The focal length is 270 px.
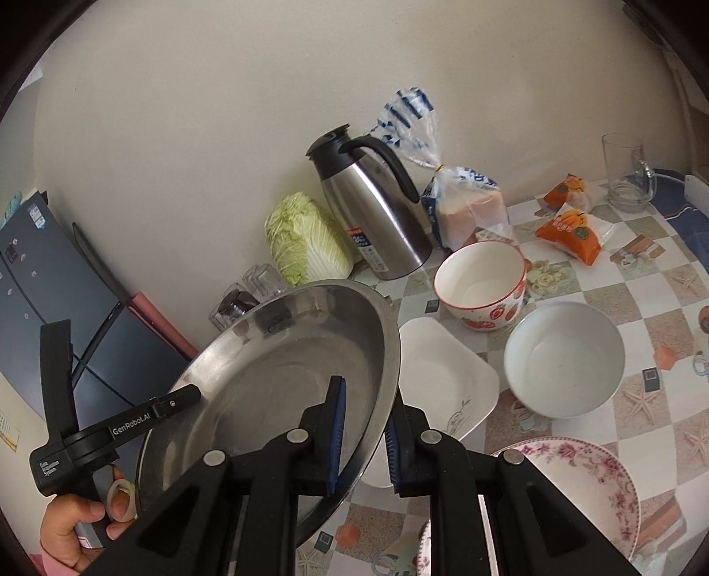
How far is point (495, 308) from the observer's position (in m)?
0.251

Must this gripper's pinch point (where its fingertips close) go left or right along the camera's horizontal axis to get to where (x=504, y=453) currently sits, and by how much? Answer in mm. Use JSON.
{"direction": "right", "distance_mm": 41}

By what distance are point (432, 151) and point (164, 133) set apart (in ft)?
2.339

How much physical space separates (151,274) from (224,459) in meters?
1.365

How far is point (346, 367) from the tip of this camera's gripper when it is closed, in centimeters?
3.4

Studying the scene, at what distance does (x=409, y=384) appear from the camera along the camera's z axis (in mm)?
305

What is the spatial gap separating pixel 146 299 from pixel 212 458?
1.652 m

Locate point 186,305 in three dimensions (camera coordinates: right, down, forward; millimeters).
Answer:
(-816, -35, 1103)

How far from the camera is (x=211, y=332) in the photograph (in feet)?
4.029

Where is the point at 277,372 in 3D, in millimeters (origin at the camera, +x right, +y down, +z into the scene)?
(-61, 44, 191)

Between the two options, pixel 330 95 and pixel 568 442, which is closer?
pixel 568 442

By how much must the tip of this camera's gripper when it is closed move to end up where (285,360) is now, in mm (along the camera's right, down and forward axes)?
(-56, -1, 67)

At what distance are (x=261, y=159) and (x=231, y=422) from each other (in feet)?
1.848

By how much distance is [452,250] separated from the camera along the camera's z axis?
15.21 inches

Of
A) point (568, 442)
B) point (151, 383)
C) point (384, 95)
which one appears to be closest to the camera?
point (568, 442)

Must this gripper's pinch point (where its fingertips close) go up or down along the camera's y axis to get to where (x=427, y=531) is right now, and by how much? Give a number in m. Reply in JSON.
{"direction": "down", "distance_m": 0.137}

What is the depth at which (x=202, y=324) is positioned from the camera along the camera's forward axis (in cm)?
119.9

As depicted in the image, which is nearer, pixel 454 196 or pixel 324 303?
pixel 324 303

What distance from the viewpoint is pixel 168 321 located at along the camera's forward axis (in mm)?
1330

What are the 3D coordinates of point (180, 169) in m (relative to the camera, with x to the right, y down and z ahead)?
(-0.508, -0.407, 0.568)

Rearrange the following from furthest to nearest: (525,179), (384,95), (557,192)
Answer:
1. (525,179)
2. (384,95)
3. (557,192)

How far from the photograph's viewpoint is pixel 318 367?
0.176 m

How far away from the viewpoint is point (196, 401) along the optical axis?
0.620 feet

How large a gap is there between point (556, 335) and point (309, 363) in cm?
22.7

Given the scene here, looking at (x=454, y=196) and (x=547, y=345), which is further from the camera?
(x=454, y=196)

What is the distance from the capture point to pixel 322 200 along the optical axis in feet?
1.840

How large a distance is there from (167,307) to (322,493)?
1.530 meters
